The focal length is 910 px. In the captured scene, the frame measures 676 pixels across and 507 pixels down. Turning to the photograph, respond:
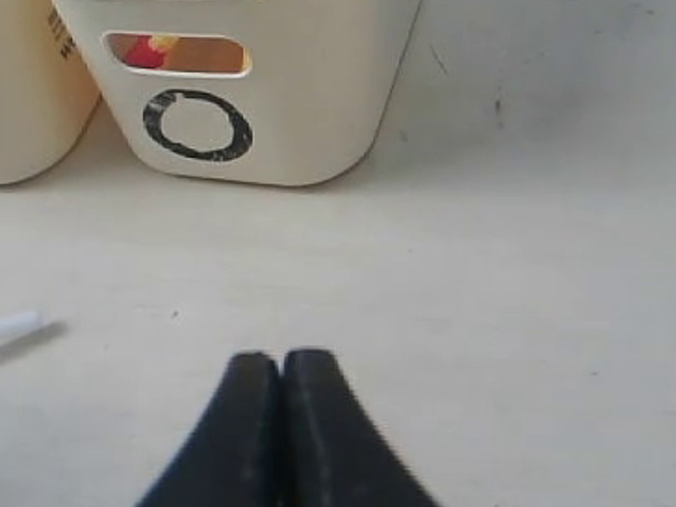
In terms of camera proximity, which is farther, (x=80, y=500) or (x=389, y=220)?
(x=389, y=220)

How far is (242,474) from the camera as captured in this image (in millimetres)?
87

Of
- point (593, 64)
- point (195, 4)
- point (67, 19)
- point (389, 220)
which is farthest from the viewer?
point (593, 64)

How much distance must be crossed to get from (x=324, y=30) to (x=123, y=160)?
0.190 m

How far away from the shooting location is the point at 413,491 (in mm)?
86

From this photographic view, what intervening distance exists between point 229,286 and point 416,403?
0.121 metres

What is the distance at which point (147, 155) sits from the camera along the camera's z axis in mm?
529

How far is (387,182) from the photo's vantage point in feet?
1.696

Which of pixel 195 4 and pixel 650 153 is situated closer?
pixel 195 4

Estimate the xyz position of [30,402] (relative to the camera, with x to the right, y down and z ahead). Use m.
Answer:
(-0.154, 0.074, 0.460)

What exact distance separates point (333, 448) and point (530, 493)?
0.323 metres

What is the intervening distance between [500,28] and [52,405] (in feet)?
1.168

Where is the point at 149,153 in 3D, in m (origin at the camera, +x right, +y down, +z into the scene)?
(-0.110, -0.058, 0.526)

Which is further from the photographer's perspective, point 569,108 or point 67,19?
point 569,108

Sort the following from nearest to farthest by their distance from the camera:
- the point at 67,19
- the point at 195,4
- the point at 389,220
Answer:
the point at 195,4 < the point at 67,19 < the point at 389,220

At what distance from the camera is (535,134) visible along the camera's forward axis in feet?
1.717

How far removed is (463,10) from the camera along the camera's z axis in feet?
1.989

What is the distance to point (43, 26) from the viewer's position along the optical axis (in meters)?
0.506

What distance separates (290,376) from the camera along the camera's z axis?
0.362ft

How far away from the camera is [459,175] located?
51.2cm

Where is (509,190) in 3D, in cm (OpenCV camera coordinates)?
(9.3, -3.5, 50.0)

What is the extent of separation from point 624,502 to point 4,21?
0.378 meters

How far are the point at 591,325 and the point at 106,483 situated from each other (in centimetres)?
23.5
